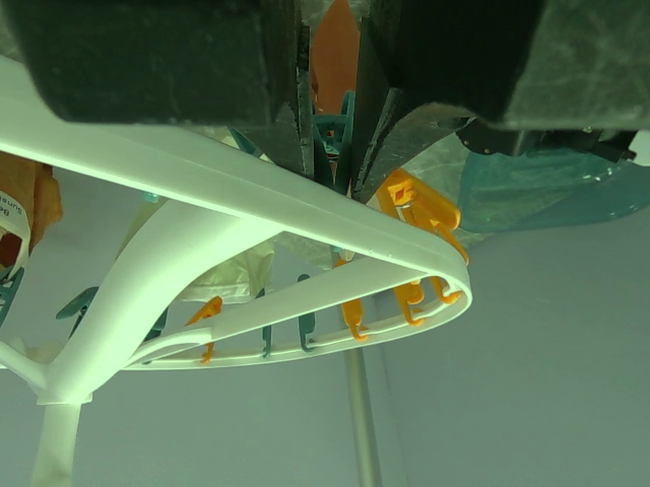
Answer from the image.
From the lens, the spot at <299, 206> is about 11.3 cm away.
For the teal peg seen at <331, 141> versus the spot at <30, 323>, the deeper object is the spot at <30, 323>.
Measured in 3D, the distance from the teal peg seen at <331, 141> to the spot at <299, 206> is 3.9 cm.
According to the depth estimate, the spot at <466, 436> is 74.6 cm from the camera.
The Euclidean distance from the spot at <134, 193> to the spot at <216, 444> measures 37.8 cm.
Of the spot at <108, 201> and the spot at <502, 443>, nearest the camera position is the spot at <108, 201>.
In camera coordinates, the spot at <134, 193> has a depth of 59.5 cm.
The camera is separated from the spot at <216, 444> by 53.2 cm.
